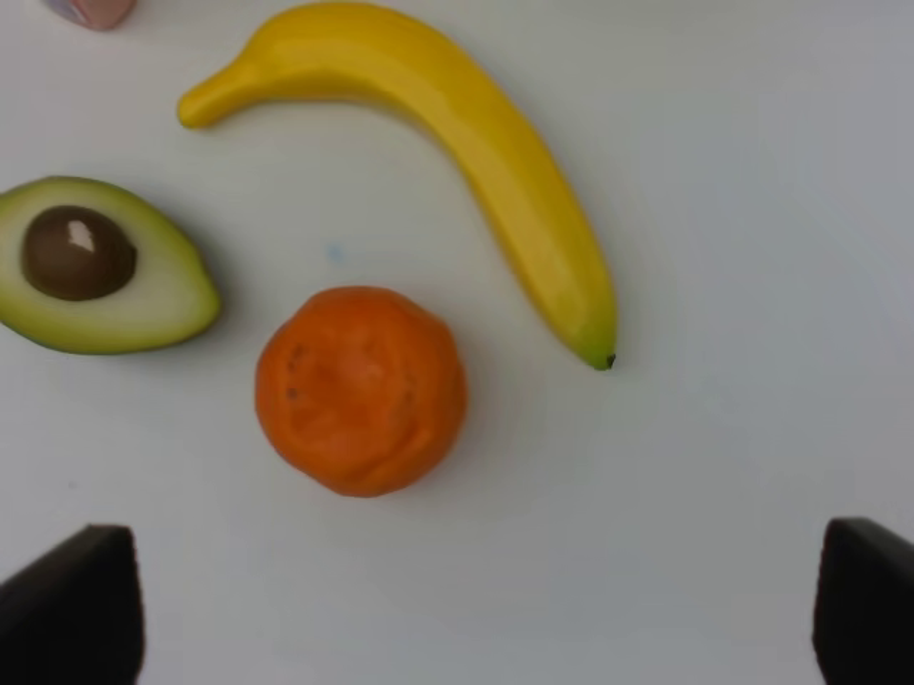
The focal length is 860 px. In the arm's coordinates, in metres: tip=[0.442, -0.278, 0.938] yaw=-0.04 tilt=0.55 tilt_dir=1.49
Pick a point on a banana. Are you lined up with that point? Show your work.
Banana: at (457, 136)
Spot straight below the gripper: (454, 517)
Error right in the picture ≈ 0.000 m
Error up in the picture ≈ 0.138 m
Picture right, in the arm's axes = (cos(yaw), sin(yaw)) = (cos(-0.04), sin(-0.04)) = (0.999, -0.040)
Picture up, in the arm's axes = (-sin(yaw), cos(yaw)) = (0.040, 0.999)
Move = error right * picture right + error up * picture up = 0.000 * (0.999, -0.040) + 0.138 * (0.040, 0.999) = (0.006, 0.138) m
Target = tip + move = (0.442, -0.278) + (0.006, 0.138) = (0.448, -0.140) m
Distance to move = sqrt(0.006^2 + 0.138^2) = 0.138 m
Lined up (within 0.02 m)? 0.138 >= 0.02, so no
